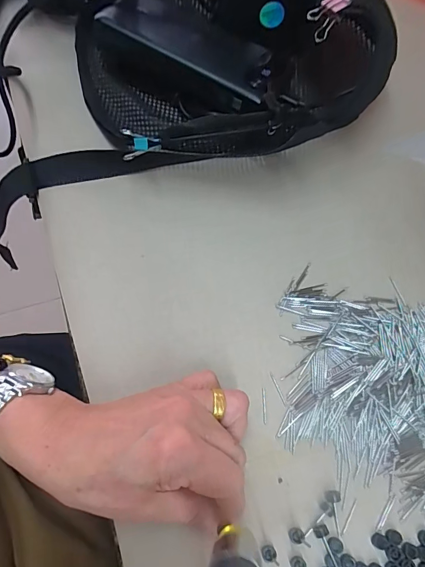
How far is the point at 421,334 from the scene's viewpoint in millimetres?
280

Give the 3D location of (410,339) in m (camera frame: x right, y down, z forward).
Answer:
(0.144, 0.042, 0.277)

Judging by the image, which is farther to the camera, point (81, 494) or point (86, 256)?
point (86, 256)

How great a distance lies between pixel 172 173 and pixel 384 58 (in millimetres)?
174

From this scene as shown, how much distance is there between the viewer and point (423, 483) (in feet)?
0.80

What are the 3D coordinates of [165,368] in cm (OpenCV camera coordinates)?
(-3.4, 6.2, 26.9)

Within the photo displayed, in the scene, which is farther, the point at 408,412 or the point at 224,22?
the point at 224,22

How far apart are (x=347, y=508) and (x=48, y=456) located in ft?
0.62

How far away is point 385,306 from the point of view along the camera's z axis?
11.45 inches

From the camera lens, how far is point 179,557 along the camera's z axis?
0.23m

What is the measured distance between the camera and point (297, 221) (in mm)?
312

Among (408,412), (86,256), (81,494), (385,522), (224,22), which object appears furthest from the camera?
(224,22)

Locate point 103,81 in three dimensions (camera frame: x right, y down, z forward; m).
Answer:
(-0.095, -0.171, 0.351)

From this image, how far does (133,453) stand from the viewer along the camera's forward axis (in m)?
0.18

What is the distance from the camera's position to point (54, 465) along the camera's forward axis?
0.19 metres

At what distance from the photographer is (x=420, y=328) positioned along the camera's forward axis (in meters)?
0.28

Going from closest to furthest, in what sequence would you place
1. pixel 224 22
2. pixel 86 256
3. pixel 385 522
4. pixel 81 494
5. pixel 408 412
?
pixel 81 494 < pixel 385 522 < pixel 408 412 < pixel 86 256 < pixel 224 22

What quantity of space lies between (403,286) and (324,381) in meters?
0.10

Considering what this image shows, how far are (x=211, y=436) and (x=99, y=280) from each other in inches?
5.79

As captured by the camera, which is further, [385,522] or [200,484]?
[385,522]

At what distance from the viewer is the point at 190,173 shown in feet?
1.09

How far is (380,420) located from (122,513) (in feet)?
0.59

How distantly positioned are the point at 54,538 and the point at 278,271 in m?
0.24
